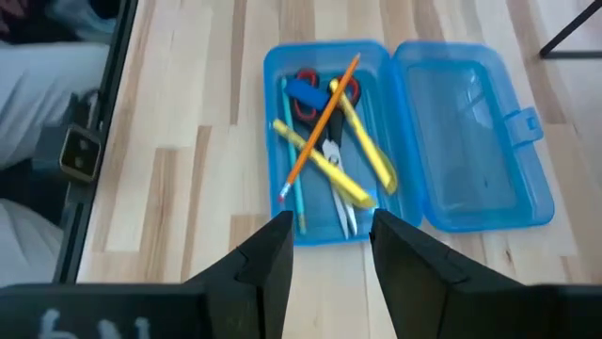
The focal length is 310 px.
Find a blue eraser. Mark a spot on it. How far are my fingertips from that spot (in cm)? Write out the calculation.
Where the fingertips would meet: at (334, 222), depth ≈ 10.9 cm
Blue eraser: at (303, 92), depth ≈ 33.8 cm
Ahead = object depth - fingertip depth = 33.8 - 10.9 = 22.9 cm
Right of the fingertips ≈ -1.3 cm
Down from the fingertips ≈ -10.5 cm
Total distance = sqrt(ahead^2 + right^2 + down^2) = sqrt(22.9^2 + (-1.3)^2 + (-10.5)^2) = 25.2 cm
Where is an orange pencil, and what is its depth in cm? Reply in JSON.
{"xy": [322, 120], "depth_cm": 32.6}
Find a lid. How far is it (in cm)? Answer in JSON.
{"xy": [470, 141], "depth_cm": 34.3}
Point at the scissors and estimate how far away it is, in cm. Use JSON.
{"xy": [324, 141], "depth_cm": 32.8}
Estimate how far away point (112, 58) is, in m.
0.367
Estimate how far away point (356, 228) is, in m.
0.304
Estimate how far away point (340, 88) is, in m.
0.335
